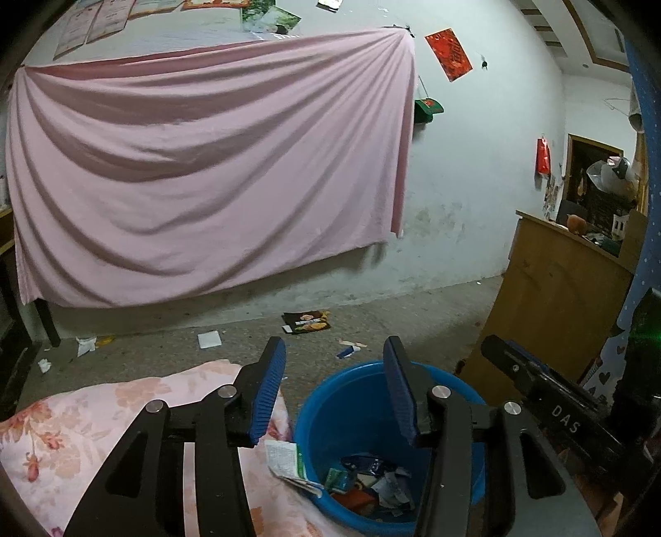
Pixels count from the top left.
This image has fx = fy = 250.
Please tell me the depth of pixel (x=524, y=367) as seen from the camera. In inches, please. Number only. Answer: 4.4
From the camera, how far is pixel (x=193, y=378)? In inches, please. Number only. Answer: 9.4
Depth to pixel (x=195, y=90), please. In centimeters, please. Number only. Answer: 58.4
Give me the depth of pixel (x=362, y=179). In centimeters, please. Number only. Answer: 97.4
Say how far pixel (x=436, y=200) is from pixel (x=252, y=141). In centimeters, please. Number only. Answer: 100.7
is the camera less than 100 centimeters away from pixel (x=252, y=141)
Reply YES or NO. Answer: YES
